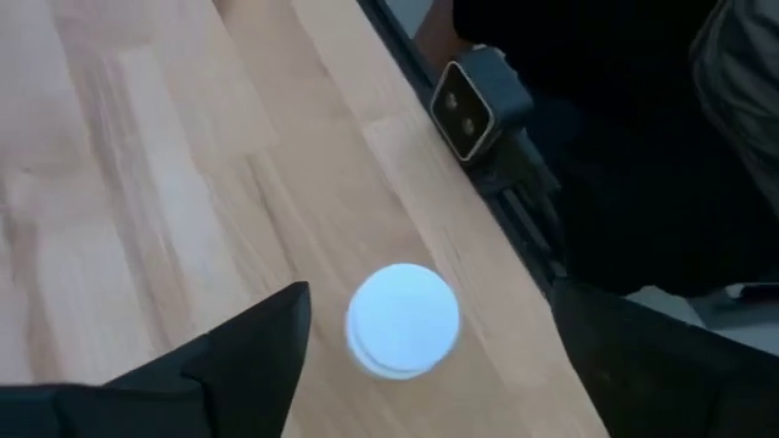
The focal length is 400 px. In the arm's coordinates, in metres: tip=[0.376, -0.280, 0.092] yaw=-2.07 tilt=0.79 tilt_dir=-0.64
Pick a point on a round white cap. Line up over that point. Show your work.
Round white cap: at (404, 310)
Spot straight below the gripper: (418, 304)
Offset right in the picture ≈ -0.004 m
Offset up in the picture ≈ -0.002 m
Picture right, in the arm's axes = (cos(yaw), sin(yaw)) = (cos(-2.07), sin(-2.07)) = (-0.479, -0.878)
Picture up, in the arm's axes = (-sin(yaw), cos(yaw)) = (0.878, -0.479)
Move = offset right × picture right + offset up × picture up = -0.004 × (-0.479, -0.878) + (-0.002) × (0.878, -0.479) = (0.000, 0.004) m
New position = tip + move = (0.376, -0.280) + (0.000, 0.004) = (0.376, -0.276) m
Distance to move = √(0.000² + 0.004²) = 0.004 m
Already lined up (within 0.02 m)? 0.004 < 0.02, so yes
